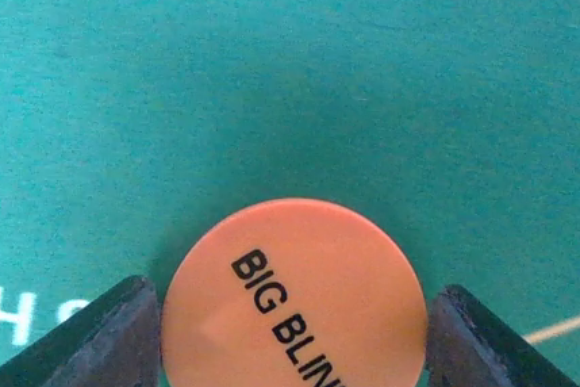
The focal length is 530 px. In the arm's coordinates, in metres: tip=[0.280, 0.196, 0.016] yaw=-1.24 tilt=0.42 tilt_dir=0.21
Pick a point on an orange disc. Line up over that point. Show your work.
Orange disc: pixel (295, 318)
Spot straight below the gripper: (299, 312)
Gap right in the image ≈ -0.001 m
Gap up in the image ≈ 0.000 m
Image right, in the arm's axes = (cos(yaw), sin(yaw)) = (cos(-1.24), sin(-1.24)) = (0.325, -0.946)
Image up, in the arm's axes = (-sin(yaw), cos(yaw)) = (0.946, 0.325)
Move = gap right × image right + gap up × image up = -0.001 × (0.325, -0.946) + 0.000 × (0.946, 0.325) = (0.000, 0.001) m
Goal = tip + move = (0.280, 0.196) + (0.000, 0.001) = (0.280, 0.197) m
Length of the move = √(0.000² + 0.001²) = 0.001 m
Already lined up (within 0.02 m)? 0.001 < 0.02, so yes
